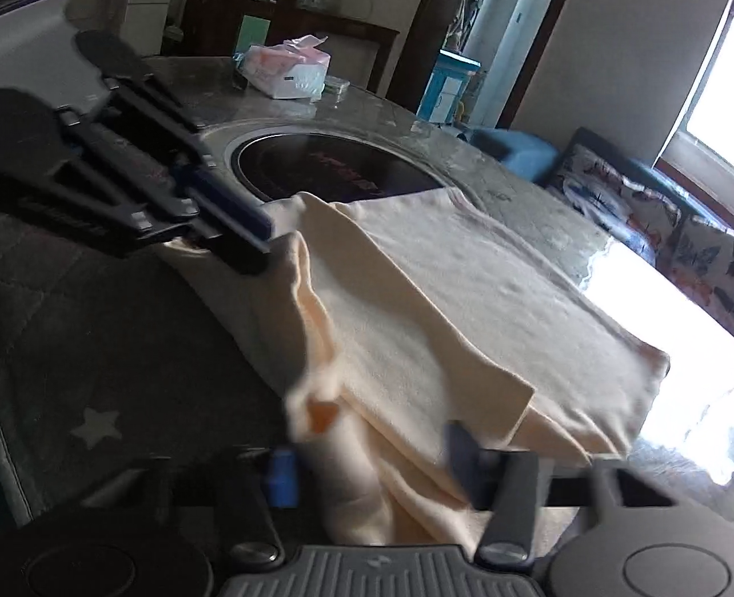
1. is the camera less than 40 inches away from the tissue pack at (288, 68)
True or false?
true
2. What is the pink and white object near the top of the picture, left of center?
A pack of tissues
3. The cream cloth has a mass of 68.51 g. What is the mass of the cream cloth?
The cream cloth has a mass of 68.51 g.
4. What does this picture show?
A robot gripper's camera looks over a cream-colored cloth partly folded on a table, with another black gripper reaching in from the left.
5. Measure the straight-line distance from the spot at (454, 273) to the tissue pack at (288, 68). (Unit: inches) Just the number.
17.3
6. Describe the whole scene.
A cream cloth lies bunched and folded on a shiny table, with black gripper parts along the bottom and a second black gripper at the left. Behind it are a round dark panel set in the table and a pink and white pack of tissues. Further back, a blue sofa with patterned cushions sits near a bright window.
